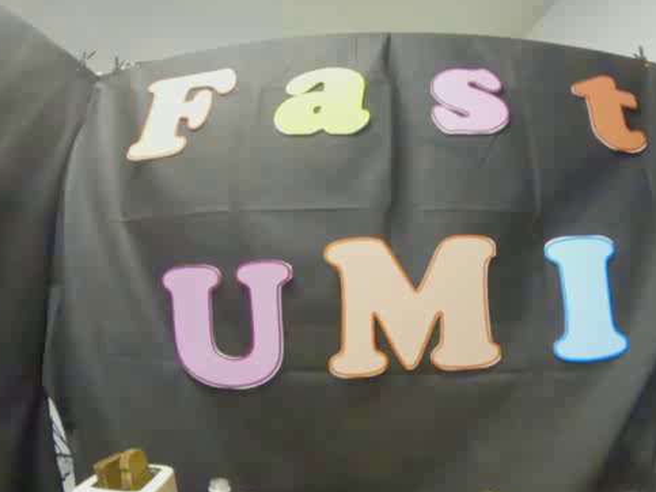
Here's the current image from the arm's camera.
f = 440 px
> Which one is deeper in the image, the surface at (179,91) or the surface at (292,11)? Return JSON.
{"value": "surface at (292,11)"}
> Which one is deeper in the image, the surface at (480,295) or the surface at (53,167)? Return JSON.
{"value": "surface at (53,167)"}
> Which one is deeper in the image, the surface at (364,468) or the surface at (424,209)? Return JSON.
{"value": "surface at (424,209)"}
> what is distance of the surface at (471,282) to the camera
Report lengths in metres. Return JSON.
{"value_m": 0.859}
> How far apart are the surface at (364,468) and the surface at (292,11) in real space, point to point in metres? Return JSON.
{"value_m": 2.217}
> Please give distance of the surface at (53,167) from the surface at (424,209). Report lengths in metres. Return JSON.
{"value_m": 0.998}
